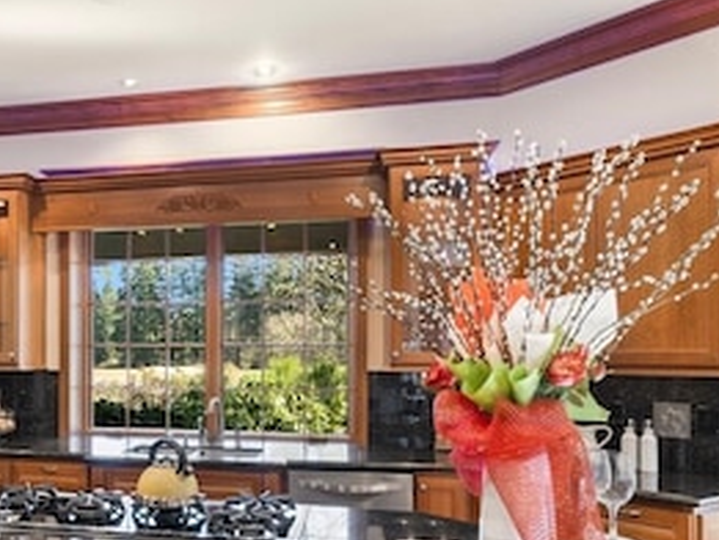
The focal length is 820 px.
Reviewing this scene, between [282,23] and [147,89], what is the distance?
113 centimetres

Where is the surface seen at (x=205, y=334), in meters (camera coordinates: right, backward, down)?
(-0.92, -4.78, 0.38)

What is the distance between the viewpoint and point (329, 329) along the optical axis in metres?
4.77

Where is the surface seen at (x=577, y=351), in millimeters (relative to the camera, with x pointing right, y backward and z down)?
(371, -1606, 153)

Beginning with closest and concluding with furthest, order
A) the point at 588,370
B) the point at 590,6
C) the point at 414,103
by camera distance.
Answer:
the point at 588,370
the point at 590,6
the point at 414,103

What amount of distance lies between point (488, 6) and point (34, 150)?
2.64 metres

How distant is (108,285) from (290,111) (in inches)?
58.4

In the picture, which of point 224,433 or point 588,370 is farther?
point 224,433

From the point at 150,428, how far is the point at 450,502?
1823 mm

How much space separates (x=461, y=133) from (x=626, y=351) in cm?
147

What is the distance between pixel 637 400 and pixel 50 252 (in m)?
3.20

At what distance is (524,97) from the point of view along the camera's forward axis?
4534 mm

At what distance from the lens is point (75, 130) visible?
4750 mm

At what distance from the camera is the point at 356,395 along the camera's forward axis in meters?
4.67

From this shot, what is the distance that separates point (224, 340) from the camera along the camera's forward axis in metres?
4.78

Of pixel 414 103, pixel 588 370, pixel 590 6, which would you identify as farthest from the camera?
pixel 414 103

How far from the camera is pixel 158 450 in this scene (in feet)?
8.05

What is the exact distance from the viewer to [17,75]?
4.19 meters

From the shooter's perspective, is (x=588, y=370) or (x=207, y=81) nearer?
(x=588, y=370)

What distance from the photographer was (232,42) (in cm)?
399

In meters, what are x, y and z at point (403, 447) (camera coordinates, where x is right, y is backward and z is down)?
(0.21, -4.51, 0.96)

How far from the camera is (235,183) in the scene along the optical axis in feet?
14.9
